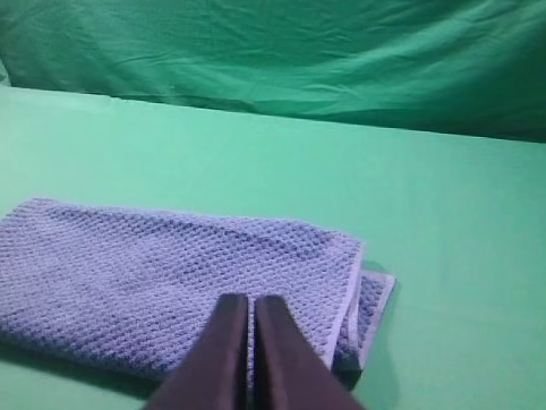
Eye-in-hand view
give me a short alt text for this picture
folded bluish-purple towel on a green surface
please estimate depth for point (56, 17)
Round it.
97 cm
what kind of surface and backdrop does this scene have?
it's a plain light green surface with a darker green sheet or curtain behind it.
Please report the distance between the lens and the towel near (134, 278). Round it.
56 cm
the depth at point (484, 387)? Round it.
48 cm
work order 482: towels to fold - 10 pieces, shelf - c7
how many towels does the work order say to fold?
the work order says to fold 10 pieces.
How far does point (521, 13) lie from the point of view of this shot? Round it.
76 cm
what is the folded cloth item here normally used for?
it looks like a towel, which is normally used for drying or wiping things.
